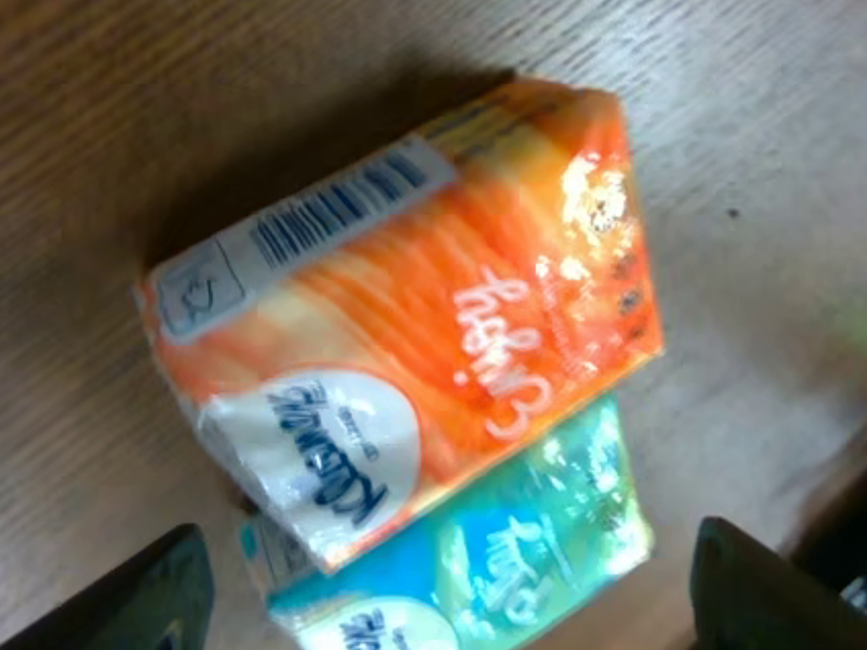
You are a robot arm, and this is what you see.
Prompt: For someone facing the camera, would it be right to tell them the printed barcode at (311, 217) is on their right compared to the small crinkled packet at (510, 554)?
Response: yes

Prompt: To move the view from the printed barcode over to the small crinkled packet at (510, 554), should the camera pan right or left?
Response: right

